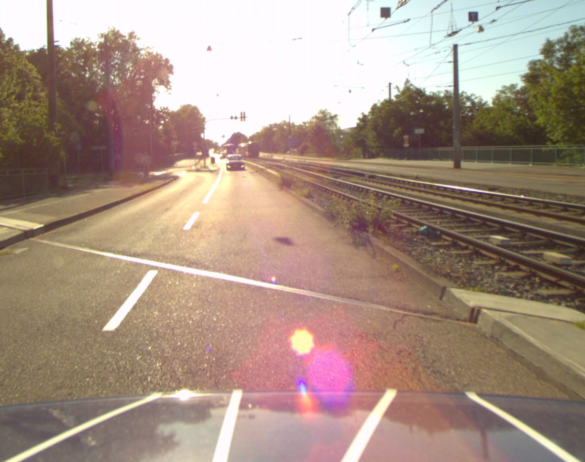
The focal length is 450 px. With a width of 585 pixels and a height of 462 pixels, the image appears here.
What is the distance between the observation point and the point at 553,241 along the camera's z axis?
8.69 metres

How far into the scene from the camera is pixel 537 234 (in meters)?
9.21

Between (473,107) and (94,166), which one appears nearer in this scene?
(94,166)

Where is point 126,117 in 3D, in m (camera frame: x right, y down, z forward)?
(-21.70, -14.50, 55.23)

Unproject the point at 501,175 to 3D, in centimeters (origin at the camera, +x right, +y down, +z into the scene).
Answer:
(1121, -321, 2631)

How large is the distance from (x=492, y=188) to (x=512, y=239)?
31.6 feet

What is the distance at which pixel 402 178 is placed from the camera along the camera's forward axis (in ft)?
85.4

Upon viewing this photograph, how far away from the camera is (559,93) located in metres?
29.7

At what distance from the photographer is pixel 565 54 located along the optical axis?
53.2 meters

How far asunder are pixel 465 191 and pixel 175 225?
12095 mm

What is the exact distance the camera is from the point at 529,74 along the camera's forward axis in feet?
176

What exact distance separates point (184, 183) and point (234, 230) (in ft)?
60.9

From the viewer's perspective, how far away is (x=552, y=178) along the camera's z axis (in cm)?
2358

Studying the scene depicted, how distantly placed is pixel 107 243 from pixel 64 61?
187ft

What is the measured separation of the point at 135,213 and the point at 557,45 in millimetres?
54437

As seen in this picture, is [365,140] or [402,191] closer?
[402,191]

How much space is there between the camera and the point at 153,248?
8.62 meters

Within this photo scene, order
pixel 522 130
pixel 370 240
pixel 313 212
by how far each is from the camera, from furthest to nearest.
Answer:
pixel 522 130 > pixel 313 212 > pixel 370 240

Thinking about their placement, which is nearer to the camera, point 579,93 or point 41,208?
point 41,208

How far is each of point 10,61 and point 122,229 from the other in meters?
25.3

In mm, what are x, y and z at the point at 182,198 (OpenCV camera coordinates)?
(-4615, -1341, 18320)

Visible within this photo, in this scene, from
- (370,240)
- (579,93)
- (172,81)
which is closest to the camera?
(370,240)

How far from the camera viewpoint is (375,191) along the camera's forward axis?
1954 cm
